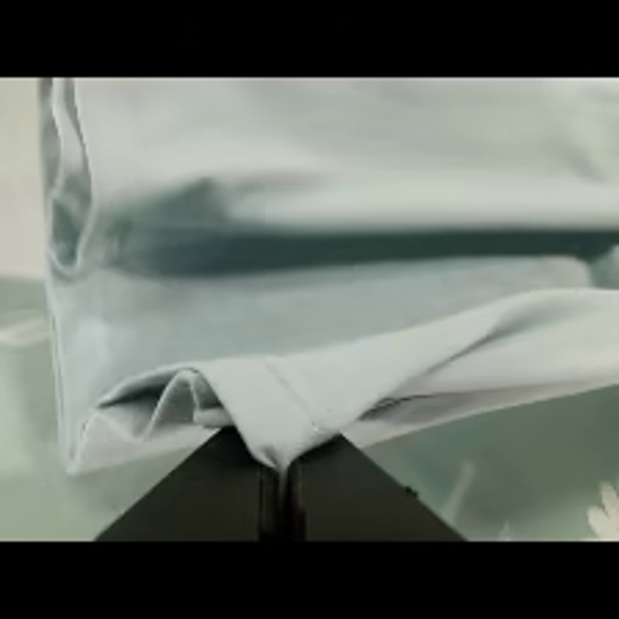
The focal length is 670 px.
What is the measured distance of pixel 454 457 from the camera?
1.171 feet

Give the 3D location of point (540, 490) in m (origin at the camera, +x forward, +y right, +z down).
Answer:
(0.392, 0.149, 0.101)

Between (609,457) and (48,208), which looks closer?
(48,208)

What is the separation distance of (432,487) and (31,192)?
0.243 meters

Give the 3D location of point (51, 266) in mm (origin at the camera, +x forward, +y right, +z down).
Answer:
(242, -87, -20)

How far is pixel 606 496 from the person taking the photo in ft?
1.391

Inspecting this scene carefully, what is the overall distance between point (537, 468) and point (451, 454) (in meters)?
0.070

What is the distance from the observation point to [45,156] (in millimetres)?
238

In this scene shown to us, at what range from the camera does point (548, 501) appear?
0.396 m

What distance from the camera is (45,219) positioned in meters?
0.240

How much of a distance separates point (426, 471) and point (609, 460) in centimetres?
15.2

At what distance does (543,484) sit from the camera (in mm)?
393

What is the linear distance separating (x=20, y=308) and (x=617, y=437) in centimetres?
36.8

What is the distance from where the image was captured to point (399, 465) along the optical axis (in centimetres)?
33.9

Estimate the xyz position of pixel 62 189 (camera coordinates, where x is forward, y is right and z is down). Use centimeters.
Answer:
(24.1, -8.2, -4.8)

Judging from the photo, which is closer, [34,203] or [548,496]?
[34,203]

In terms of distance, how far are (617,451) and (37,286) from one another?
368 mm

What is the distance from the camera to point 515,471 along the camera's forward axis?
1.248 feet

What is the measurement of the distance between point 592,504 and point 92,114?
36.8 centimetres

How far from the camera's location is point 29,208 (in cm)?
23.7

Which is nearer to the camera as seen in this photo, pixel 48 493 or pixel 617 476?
pixel 48 493
